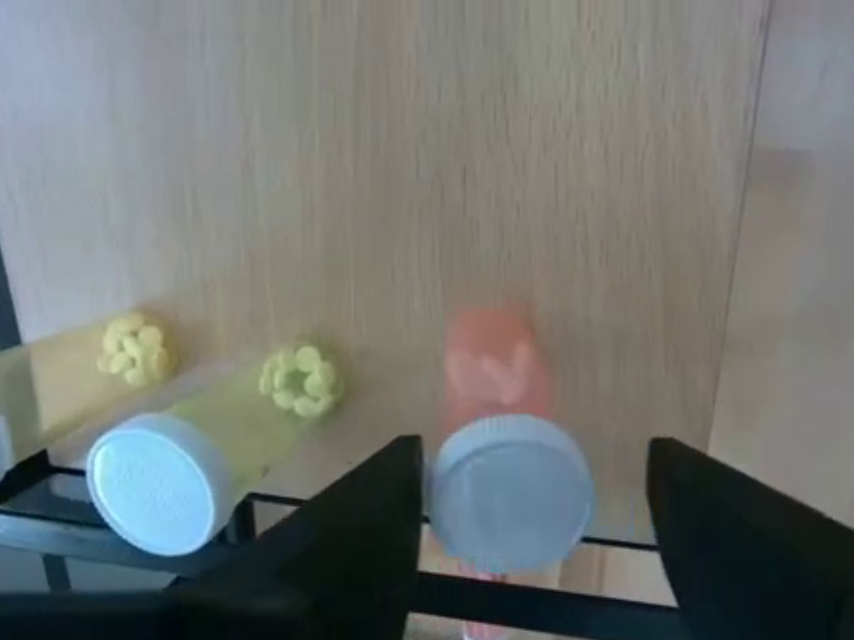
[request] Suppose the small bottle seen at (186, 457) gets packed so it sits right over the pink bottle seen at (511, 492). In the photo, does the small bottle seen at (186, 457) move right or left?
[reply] Right.
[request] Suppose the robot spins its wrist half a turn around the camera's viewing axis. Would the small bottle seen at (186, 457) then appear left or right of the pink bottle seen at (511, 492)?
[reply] Right.
